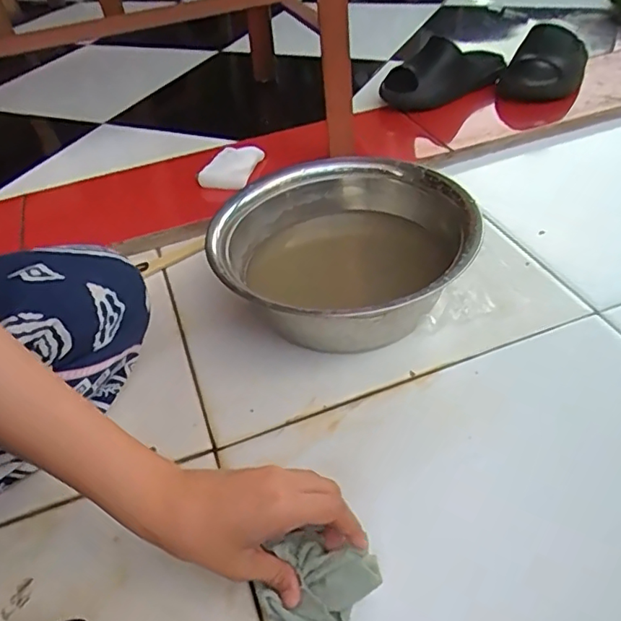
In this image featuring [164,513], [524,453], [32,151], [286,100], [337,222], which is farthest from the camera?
[32,151]

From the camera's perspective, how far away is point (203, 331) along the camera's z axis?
60.7cm

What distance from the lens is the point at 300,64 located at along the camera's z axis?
1.211 metres

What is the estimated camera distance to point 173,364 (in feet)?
1.893

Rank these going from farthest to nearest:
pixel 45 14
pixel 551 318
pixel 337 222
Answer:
1. pixel 45 14
2. pixel 337 222
3. pixel 551 318

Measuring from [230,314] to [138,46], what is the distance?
1060 mm

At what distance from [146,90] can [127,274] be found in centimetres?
106.7

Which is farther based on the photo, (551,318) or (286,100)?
(286,100)

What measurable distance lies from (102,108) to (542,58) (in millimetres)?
1104

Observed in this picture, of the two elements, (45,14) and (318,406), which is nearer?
(318,406)

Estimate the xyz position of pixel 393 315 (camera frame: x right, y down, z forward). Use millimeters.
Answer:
(76, 5, 514)

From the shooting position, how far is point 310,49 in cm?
112.6

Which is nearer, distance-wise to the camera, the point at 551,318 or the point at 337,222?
the point at 551,318

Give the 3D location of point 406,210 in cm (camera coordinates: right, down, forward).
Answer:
(11.0, -11.4, 64.2)

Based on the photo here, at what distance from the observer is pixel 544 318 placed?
0.560 metres

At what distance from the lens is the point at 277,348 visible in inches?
22.59

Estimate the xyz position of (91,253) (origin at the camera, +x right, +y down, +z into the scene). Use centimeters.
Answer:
(-19.6, -5.1, 50.2)

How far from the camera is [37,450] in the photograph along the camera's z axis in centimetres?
32.4

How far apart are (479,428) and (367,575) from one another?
0.171 m

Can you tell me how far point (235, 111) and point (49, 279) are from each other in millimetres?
1322

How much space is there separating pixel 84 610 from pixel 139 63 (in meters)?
1.321

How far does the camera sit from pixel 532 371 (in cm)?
52.2

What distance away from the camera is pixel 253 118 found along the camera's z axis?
1600 mm
